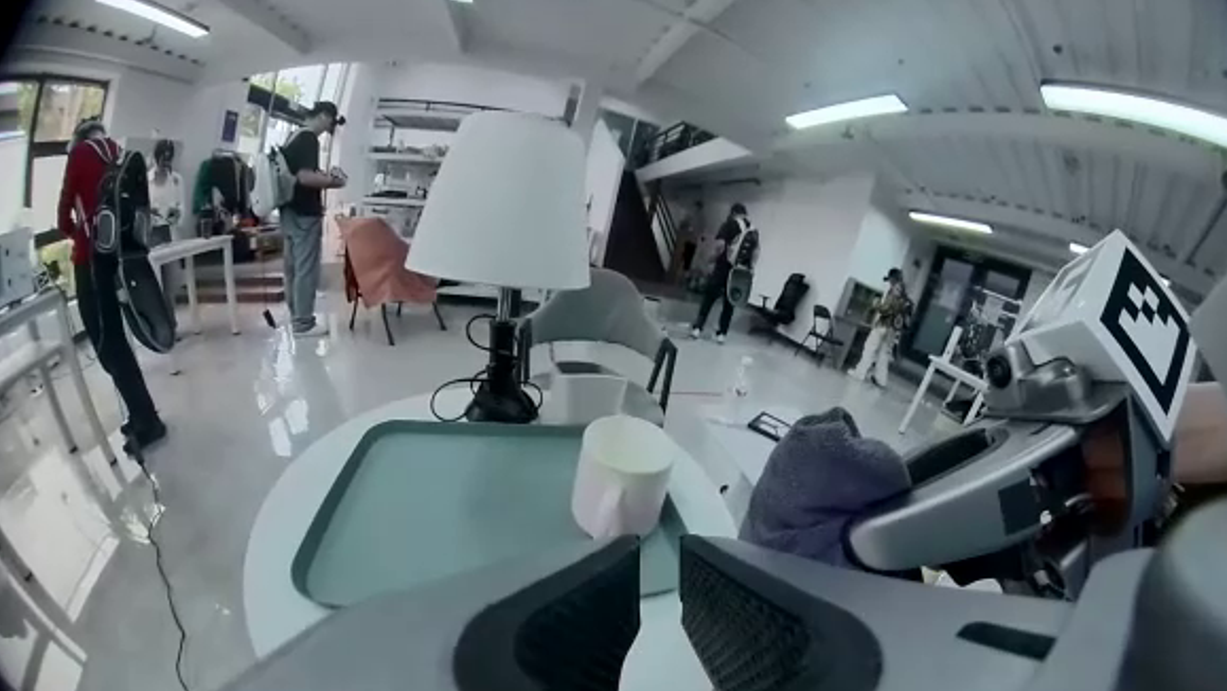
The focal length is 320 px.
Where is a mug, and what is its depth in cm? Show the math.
Pixel: (626, 461)
Opposite edges: (577, 470), (666, 486)
Apparent size = sqrt((666 - 577)^2 + (486 - 470)^2) = 90 px
Real size ≈ 7.4 cm
Distance from the camera = focal length * real size / apparent size = 320 * 7.4 / 90 = 26.3 cm
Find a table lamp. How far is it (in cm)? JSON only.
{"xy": [503, 215], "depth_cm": 25.7}
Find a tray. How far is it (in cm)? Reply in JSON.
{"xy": [429, 503], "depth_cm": 25.3}
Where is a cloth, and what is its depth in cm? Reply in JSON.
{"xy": [827, 475], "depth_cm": 11.2}
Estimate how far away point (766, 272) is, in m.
5.155
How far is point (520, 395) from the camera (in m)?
0.412
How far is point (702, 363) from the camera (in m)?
3.089
